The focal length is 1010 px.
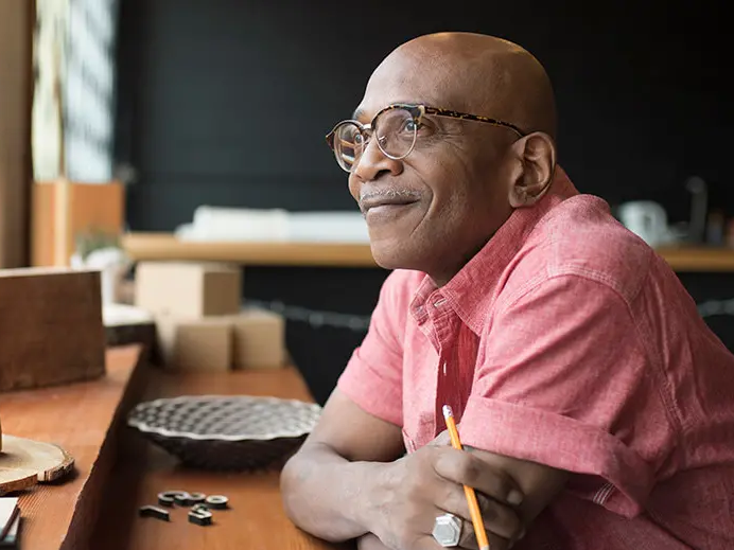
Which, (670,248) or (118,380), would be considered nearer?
(118,380)

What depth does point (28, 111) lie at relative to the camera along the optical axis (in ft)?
8.55

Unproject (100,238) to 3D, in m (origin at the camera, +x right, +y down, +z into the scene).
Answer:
(-0.91, -0.12, 3.42)

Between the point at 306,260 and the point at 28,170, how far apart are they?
2229mm

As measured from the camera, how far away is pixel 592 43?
7626 millimetres

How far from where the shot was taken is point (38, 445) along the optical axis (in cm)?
141

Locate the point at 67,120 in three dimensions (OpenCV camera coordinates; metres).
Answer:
(-1.24, -0.64, 4.14)

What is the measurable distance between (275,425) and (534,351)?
0.98 meters

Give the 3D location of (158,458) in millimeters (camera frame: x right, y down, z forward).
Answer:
(-399, 352, 1927)

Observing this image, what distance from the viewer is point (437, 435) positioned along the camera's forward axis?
4.47 ft

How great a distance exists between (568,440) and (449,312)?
31 centimetres

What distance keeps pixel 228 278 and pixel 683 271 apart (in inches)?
115

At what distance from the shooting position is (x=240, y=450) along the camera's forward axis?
1774 mm

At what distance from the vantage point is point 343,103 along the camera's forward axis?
24.0 feet

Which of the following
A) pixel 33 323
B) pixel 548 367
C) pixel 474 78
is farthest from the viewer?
pixel 33 323

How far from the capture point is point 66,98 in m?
4.10

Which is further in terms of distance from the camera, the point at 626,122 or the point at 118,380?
the point at 626,122

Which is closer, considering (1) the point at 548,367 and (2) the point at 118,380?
(1) the point at 548,367

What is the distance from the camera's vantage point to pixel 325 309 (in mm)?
4945

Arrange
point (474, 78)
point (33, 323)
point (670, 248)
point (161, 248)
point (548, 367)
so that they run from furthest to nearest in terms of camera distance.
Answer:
1. point (670, 248)
2. point (161, 248)
3. point (33, 323)
4. point (474, 78)
5. point (548, 367)

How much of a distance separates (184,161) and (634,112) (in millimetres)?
3361

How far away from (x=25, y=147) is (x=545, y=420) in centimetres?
194

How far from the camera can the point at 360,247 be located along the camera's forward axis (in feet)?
15.6
